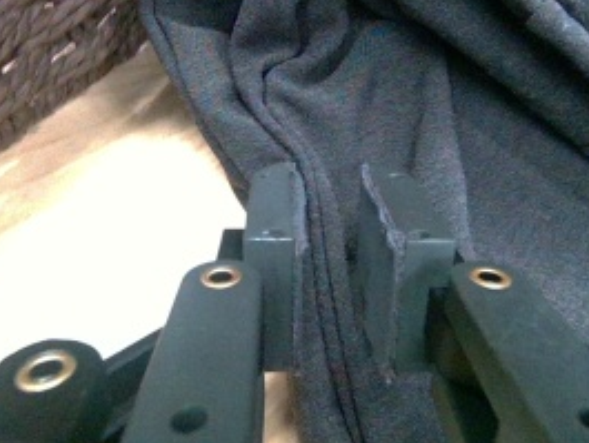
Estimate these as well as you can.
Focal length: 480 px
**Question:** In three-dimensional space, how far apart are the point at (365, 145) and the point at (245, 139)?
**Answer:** about 3.5 cm

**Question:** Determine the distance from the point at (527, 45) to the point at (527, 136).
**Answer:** about 3.0 cm

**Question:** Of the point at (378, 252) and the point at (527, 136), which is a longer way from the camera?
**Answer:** the point at (527, 136)

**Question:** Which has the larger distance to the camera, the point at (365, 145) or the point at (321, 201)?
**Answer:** the point at (365, 145)

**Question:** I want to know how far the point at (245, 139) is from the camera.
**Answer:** about 12.1 cm

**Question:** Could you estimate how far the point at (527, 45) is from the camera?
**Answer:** about 13.0 cm

